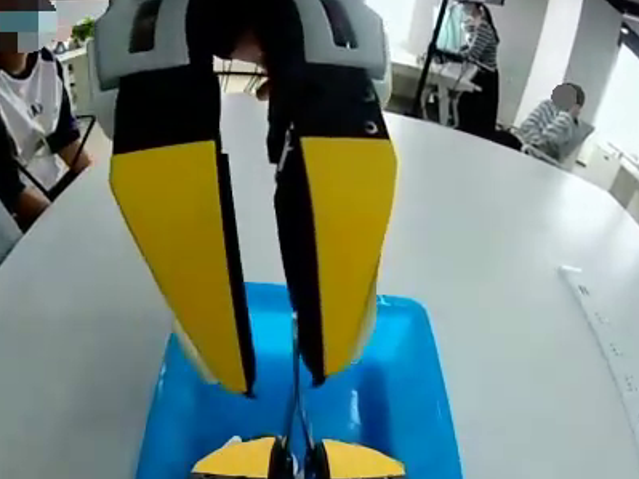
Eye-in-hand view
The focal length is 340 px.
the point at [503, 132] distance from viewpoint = 183.0 centimeters
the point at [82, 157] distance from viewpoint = 70.3 centimeters
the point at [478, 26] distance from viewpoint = 150.1 centimeters
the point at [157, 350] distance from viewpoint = 17.8 centimeters
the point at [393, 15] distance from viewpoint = 306.4 centimeters
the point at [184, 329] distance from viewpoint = 5.9 centimeters
